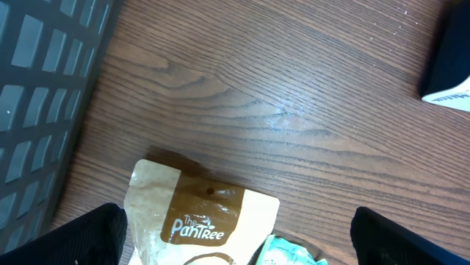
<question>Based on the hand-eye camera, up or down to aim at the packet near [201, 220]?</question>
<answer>down</answer>
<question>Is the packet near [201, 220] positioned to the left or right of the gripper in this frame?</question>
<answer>left</answer>
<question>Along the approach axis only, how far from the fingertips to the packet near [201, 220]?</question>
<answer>97 mm</answer>
